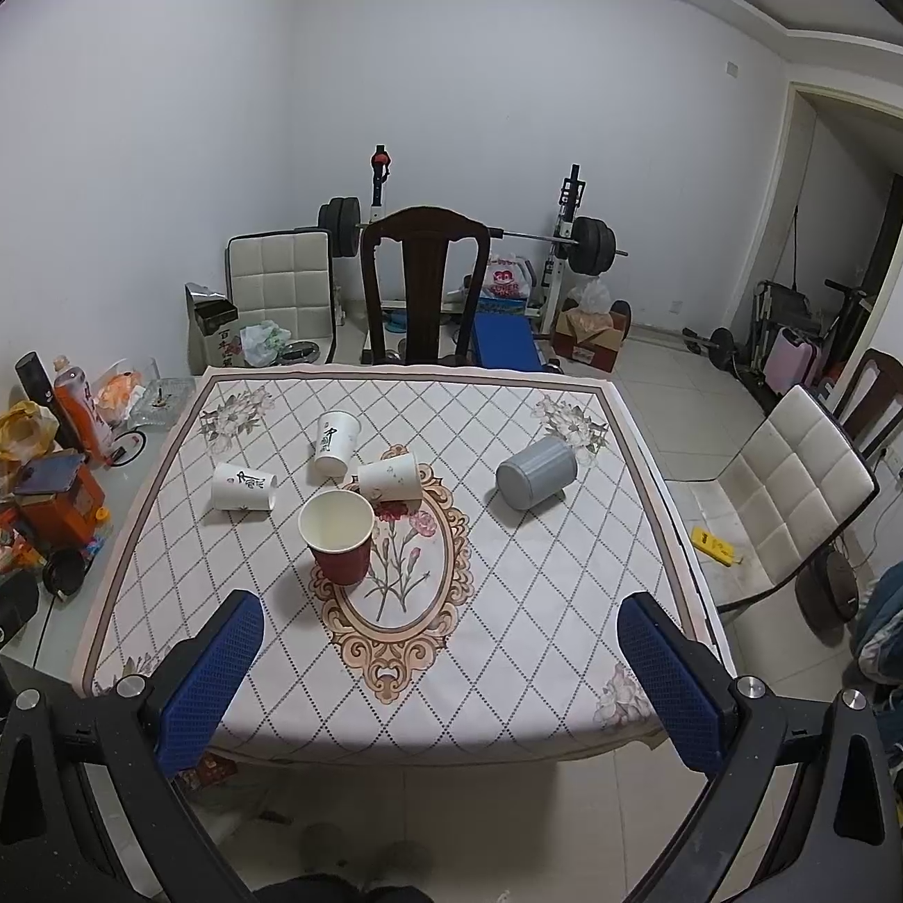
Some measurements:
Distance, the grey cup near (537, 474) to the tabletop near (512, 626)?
Close to 20.9 centimeters.
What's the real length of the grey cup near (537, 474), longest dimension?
Around 13.0 centimeters long.
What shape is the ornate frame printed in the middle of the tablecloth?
Roughly oval
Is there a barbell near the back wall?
Yes, a barbell is resting on a rack by the back wall.
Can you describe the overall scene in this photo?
A table with a patterned cloth stands in a white-walled room, with several cups on it and two gripper arms with blue pads in the foreground. Chairs surround the table, and a barbell on a rack is behind it. A cluttered surface is on the left, and a doorway is on the right.
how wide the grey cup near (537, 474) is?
About 7.9 centimeters across.
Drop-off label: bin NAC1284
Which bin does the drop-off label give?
The label gives bin NAC1284.
